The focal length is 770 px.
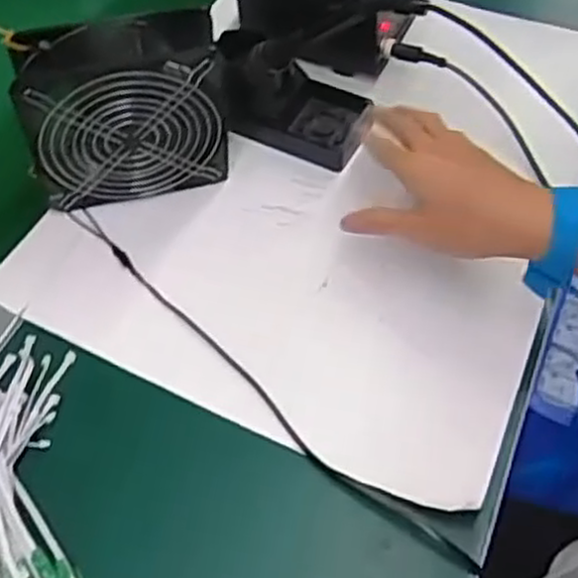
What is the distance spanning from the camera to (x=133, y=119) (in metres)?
0.54

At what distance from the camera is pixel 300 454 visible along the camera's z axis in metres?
0.51

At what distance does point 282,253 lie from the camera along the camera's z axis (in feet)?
1.98

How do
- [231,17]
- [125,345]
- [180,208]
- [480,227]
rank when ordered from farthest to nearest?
1. [231,17]
2. [180,208]
3. [125,345]
4. [480,227]

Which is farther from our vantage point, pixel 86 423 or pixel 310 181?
pixel 310 181

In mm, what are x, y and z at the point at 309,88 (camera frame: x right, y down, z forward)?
(18, -174, 654)

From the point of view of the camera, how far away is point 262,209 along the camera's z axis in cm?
61.6

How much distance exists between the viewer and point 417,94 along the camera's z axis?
2.138 ft

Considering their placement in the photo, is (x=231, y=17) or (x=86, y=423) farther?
(x=231, y=17)

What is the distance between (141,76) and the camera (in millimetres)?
512

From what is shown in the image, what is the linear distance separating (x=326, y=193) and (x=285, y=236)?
0.05 meters

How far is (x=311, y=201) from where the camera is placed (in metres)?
0.62

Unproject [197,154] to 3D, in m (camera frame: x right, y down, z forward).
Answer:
(-0.071, -0.105, 0.588)

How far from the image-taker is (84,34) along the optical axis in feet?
1.70

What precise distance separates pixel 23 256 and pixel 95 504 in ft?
0.65

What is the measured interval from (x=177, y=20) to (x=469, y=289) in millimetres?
295

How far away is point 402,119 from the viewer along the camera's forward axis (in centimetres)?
57.7

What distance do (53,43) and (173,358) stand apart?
24.1 cm

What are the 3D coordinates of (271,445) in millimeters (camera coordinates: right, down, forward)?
(-13, 99, 515)

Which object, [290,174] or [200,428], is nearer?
[200,428]

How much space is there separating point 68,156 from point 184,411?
204mm

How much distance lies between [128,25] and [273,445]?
303 millimetres

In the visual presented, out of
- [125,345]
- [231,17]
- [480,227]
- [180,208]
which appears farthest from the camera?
[231,17]
